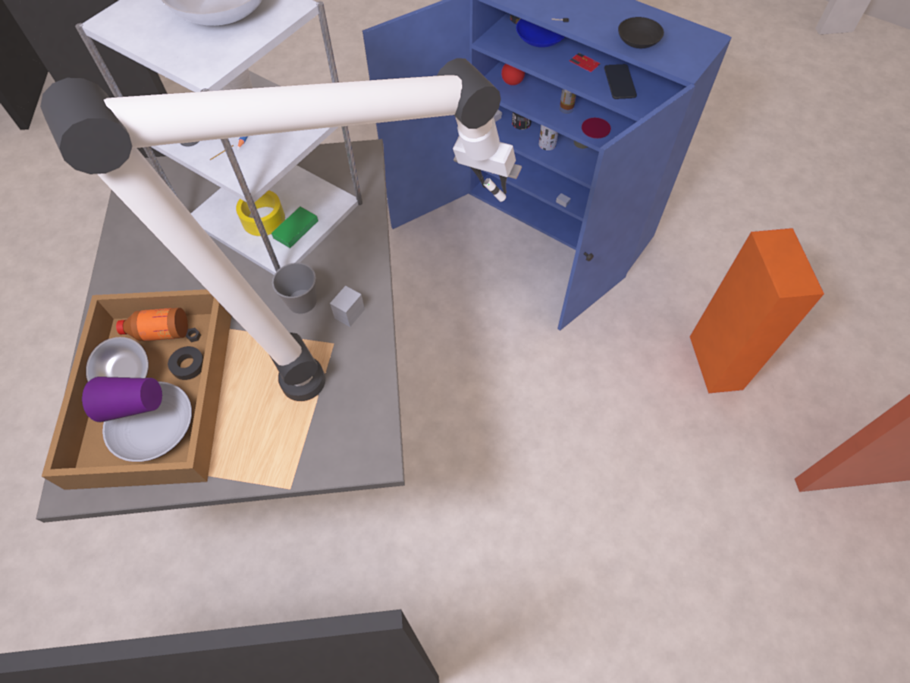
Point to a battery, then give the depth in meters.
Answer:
(494,190), 1.147 meters

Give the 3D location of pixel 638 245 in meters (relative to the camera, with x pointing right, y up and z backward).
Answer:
(0.674, 0.353, -2.370)

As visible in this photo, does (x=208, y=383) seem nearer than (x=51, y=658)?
No

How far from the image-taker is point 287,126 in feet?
2.523

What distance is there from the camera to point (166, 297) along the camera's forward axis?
1.303m

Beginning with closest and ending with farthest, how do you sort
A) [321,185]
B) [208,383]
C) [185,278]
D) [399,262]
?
[208,383]
[185,278]
[321,185]
[399,262]

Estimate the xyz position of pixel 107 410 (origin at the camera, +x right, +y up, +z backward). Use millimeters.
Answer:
(-611, -121, -1132)

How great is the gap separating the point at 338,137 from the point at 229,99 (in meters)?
2.285

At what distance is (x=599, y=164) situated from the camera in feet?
5.446

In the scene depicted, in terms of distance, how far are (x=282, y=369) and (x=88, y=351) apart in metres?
0.415

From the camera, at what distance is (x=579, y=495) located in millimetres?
2055

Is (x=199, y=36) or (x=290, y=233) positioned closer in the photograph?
(x=199, y=36)

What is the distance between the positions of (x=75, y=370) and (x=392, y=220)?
5.032 ft

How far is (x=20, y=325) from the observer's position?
94.89 inches

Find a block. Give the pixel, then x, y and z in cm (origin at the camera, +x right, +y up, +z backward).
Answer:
(347, 306), at (-21.7, 7.1, -130.5)

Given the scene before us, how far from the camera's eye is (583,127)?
2144 millimetres

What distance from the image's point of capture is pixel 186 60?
1025 mm

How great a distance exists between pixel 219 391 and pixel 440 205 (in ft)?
5.262

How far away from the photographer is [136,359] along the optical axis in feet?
4.114
